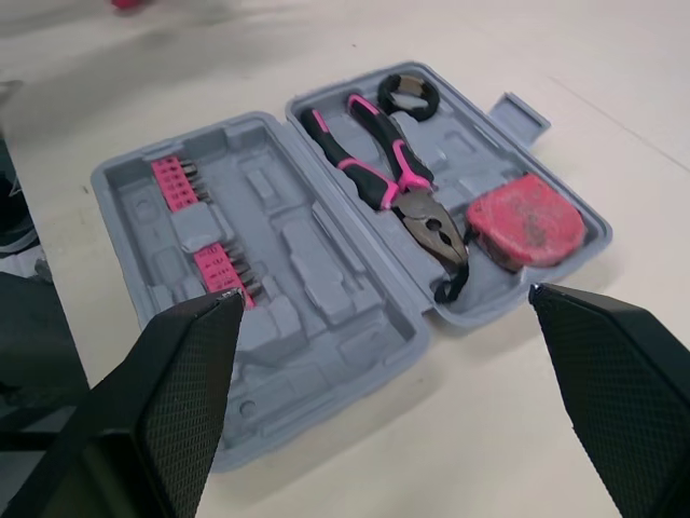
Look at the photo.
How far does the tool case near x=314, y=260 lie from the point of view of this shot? 9 inches
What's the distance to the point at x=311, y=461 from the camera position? 7 inches
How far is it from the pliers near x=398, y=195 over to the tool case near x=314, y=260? 3 inches
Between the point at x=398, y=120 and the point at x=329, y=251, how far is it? 5 inches
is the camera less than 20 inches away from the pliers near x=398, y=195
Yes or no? Yes
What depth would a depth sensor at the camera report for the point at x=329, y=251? 9 inches
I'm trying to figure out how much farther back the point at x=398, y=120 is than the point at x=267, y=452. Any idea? 5 inches
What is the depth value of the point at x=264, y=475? 7 inches
